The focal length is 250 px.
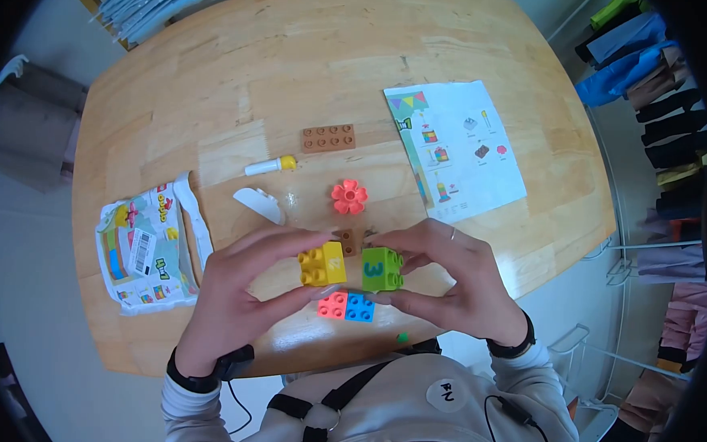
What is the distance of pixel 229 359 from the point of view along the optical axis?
8.06 inches

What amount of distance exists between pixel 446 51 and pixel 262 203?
389mm

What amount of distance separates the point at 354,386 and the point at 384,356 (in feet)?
0.328

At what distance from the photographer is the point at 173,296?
0.824 feet

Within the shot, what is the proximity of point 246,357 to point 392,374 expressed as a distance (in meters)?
0.156

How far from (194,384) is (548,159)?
591mm

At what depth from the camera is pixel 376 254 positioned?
18.0 centimetres

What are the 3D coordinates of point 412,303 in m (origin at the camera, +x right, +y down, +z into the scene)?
(0.045, 0.063, 0.177)

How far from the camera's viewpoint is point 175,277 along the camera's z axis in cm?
25.2

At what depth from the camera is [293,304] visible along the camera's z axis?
0.175 metres

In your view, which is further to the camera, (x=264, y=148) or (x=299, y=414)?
(x=264, y=148)

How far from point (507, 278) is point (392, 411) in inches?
9.82

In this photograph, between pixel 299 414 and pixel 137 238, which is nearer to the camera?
pixel 299 414

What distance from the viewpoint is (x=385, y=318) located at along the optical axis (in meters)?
0.287

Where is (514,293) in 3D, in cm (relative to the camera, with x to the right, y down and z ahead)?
(24.2, 10.6, 30.1)

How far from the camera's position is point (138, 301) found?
233 mm

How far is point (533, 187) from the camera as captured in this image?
1.039 ft

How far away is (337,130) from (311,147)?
38 millimetres

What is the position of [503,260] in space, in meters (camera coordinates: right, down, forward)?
(0.217, 0.055, 0.304)

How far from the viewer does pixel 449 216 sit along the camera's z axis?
304mm
